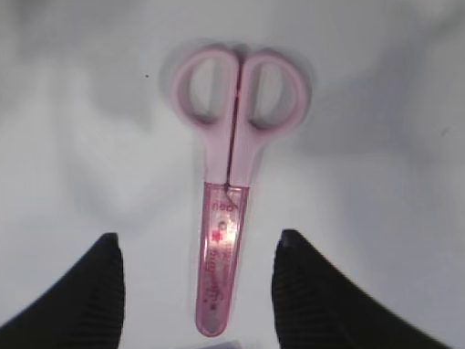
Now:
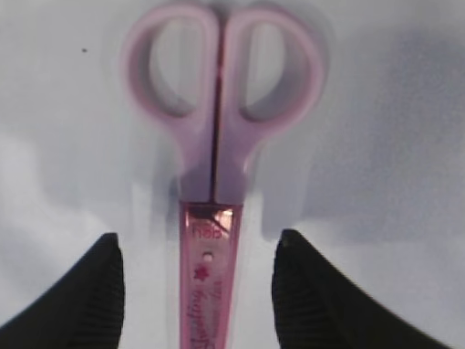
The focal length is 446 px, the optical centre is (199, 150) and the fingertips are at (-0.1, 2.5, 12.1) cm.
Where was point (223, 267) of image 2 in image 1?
[233, 232]
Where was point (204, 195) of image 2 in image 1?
[222, 179]
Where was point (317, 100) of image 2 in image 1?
[303, 117]
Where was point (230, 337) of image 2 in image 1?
[235, 291]
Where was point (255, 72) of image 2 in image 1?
[262, 95]
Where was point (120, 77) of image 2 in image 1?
[169, 96]
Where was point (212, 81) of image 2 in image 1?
[232, 100]
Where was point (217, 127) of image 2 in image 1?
[234, 131]
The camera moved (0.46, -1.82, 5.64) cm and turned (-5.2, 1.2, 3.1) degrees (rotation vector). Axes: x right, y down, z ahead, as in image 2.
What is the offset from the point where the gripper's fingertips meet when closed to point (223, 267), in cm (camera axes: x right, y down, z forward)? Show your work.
Same point in image 1: (233, 232)
Lens distortion: small
Without the rotation = (233, 232) rotated by (5.2, -1.2, -3.1) degrees = (226, 189)
Shift in y = 189 - 267 = -78 px
Pixels from centre = 189 - 150 = 39 px
Depth = (focal length * move down - pixels from centre * move ahead) / shift = (446 * (-1.82) - 39 * 5.64) / (-78) = (-811.72 - 219.96) / (-78) = -1031.68 / (-78) = 13.2 cm
Right of the camera = (x - centre x) * depth / focal length = (223 - 199) * 13.2 / 446 = 0.7 cm
Down from the camera = (y - centre y) * depth / focal length = (267 - 150) * 13.2 / 446 = 3.5 cm
Offset = (right, down, depth) - fingertips = (0.7, 3.5, 13.2) - (-0.1, 2.5, 12.1) = (0.8, 1.0, 1.1) cm
Is that point where the fingertips would close? maybe
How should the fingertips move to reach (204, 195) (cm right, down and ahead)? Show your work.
Same point in image 1: (222, 179)
Lens distortion: small
Without the rotation = (222, 179) rotated by (5.2, -1.2, -3.1) degrees = (213, 137)
Shift in y = 137 - 195 = -58 px
Pixels from centre = 137 - 150 = -13 px
Depth = (focal length * move down - pixels from centre * move ahead) / shift = (446 * (-1.82) - (-13) * 5.64) / (-58) = (-811.72 - (-73.32)) / (-58) = -738.4 / (-58) = 12.7 cm
Right of the camera = (x - centre x) * depth / focal length = (204 - 199) * 12.7 / 446 = 0.1 cm
Down from the camera = (y - centre y) * depth / focal length = (195 - 150) * 12.7 / 446 = 1.3 cm
Offset = (right, down, depth) - fingertips = (0.1, 1.3, 12.7) - (-0.1, 2.5, 12.1) = (0.2, -1.2, 0.6) cm
Is that point where the fingertips would close? maybe
